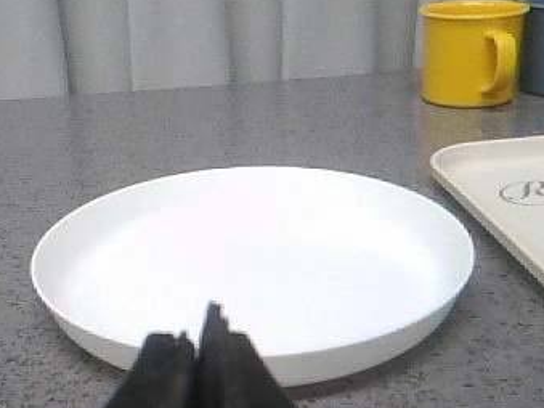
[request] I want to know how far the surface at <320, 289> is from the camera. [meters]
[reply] 0.34 m
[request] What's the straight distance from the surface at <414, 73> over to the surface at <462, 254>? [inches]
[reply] 17 in
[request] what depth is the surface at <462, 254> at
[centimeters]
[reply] 33 cm
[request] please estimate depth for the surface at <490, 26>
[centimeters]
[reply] 58 cm
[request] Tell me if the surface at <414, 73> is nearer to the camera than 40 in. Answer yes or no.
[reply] yes
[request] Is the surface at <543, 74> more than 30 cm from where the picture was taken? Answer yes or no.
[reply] yes
